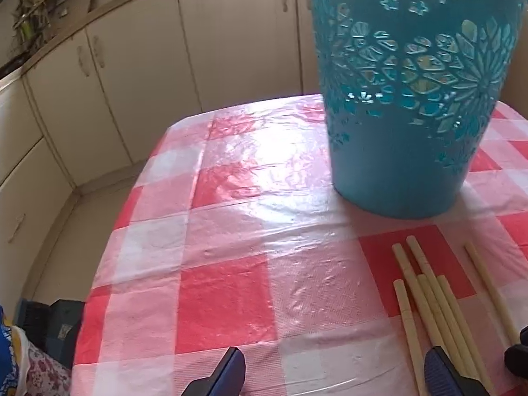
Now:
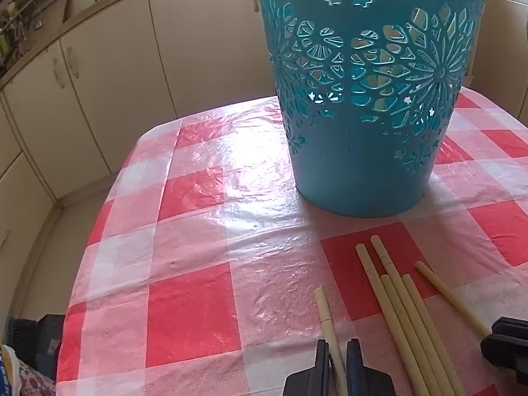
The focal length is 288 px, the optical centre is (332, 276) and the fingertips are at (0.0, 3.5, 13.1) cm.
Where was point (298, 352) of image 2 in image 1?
[336, 345]
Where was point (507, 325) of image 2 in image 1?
out of view
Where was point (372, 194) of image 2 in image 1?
[410, 196]
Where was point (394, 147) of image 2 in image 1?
[436, 150]
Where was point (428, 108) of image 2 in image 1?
[470, 116]
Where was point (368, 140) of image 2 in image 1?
[411, 142]
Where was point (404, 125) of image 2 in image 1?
[447, 130]
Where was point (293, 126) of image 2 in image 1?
[337, 123]
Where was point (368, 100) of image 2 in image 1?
[416, 104]
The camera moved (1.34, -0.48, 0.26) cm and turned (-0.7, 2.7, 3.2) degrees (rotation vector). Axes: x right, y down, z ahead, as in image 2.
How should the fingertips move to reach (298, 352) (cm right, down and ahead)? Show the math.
In image 1: (336, 345)
Lens distortion: small
With the camera's turn undone = (336, 345) rotated by (0.7, -2.7, -3.2) degrees = (326, 341)
Shift in x = 326 - 298 = 28 px
Pixels from centre = 326 - 332 = -6 px
Depth = (focal length · move right - pixels from centre · move ahead) / shift = (288 · 1.34 - (-6) · 0.26) / 28 = (385.92 - (-1.56)) / 28 = 387.48 / 28 = 13.8 cm
Right of the camera = (x - centre x) · depth / focal length = (298 - 332) · 13.8 / 288 = -1.6 cm
Down from the camera = (y - centre y) · depth / focal length = (352 - 276) · 13.8 / 288 = 3.6 cm
From the fingertips = (right, down, depth) - fingertips = (-1.6, 3.6, 13.8) - (0.0, 3.5, 13.1) = (-1.6, 0.1, 0.7) cm
Between the fingers? maybe
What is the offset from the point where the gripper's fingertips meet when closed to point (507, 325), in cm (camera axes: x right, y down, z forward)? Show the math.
In image 1: out of view, so can't triangulate
Estimated depth ≈ 12.2 cm
Right of the camera ≈ 8.7 cm
Down from the camera ≈ 2.4 cm
From the fingertips = (right, down, depth) - fingertips = (8.7, 2.4, 12.2) - (0.0, 3.5, 13.1) = (8.7, -1.1, -0.9) cm
Between the fingers? no
